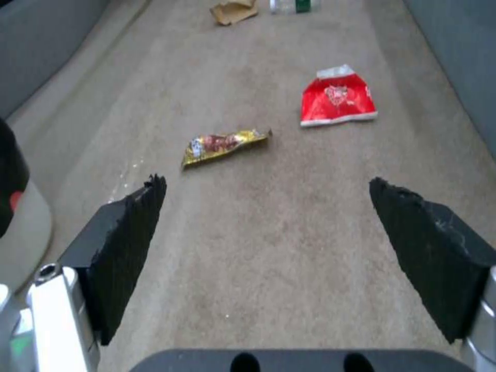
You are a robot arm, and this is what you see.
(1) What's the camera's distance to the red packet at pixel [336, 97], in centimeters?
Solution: 54.9 cm, roughly.
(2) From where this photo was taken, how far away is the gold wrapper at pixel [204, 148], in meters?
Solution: Close to 0.553 m.
